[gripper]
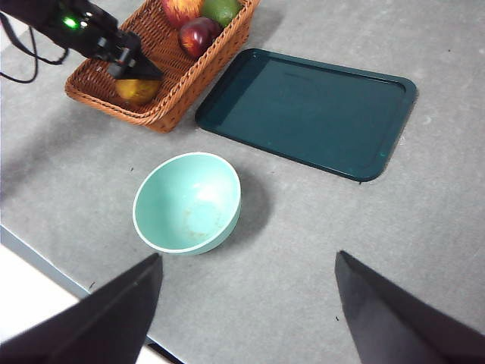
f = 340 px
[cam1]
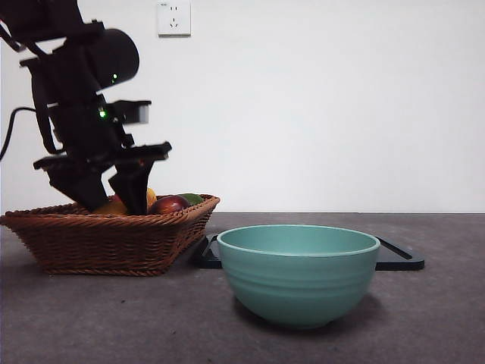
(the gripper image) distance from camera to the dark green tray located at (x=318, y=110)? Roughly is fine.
0.45 metres.
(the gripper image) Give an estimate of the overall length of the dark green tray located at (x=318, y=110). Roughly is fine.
0.27 metres.
